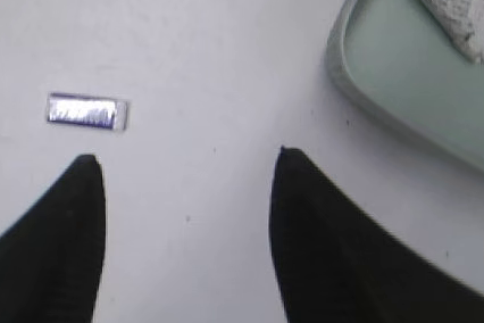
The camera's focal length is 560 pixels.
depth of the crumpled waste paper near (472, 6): 0.335m
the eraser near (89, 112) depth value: 0.363m
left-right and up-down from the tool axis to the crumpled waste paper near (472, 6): 0.173m right, 0.025m down
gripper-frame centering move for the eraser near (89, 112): 0.061m left, 0.095m down
